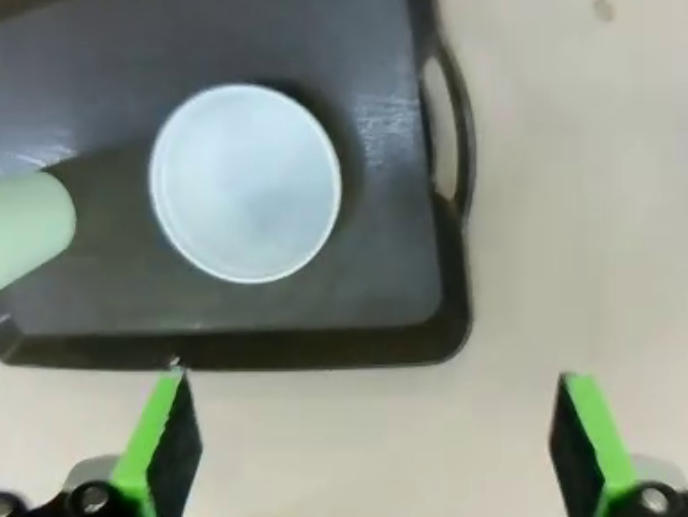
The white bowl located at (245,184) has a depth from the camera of four hundred millimetres.
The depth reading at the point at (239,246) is three hundred ninety-two millimetres.
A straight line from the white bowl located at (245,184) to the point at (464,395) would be two hundred two millimetres long.
